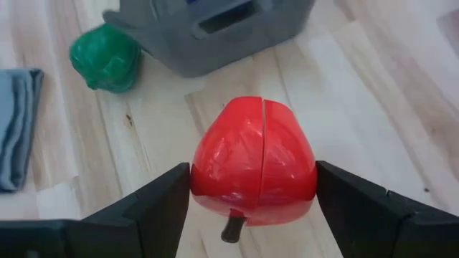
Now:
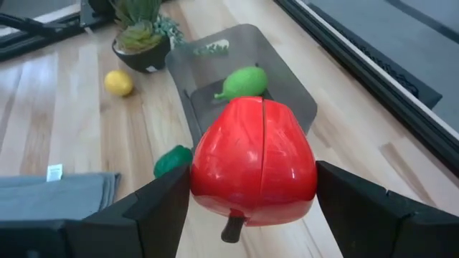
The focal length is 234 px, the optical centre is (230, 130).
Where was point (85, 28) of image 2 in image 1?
out of view
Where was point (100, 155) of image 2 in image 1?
[12, 46]
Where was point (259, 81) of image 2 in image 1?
out of view
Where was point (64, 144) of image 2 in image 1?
out of view
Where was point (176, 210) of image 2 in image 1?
on the gripper
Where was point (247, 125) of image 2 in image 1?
moved
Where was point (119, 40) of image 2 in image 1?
out of view
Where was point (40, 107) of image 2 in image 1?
out of view
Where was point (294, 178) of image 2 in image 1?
moved
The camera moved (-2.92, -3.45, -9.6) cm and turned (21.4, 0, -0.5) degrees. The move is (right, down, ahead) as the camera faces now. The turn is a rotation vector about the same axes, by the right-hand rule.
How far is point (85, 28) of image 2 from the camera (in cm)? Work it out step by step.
In image 1: out of view, so can't triangulate
Estimated depth ≈ 54.8 cm
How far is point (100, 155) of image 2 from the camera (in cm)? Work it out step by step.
In image 1: (12, 46)
Lens distortion: small
Without the rotation = (12, 46) rotated by (-21.4, 0, 0.5) degrees = (25, 135)
Disparity in x = 25 - 100 = -75 px
Pixels from centre = 25 - 230 = -205 px
Depth = (focal length · move right - pixels from centre · move ahead) / disparity = (234 · (-2.92) - (-205) · (-9.6)) / (-75) = (-683.28 - 1968) / (-75) = -2651.28 / (-75) = 35.4 cm
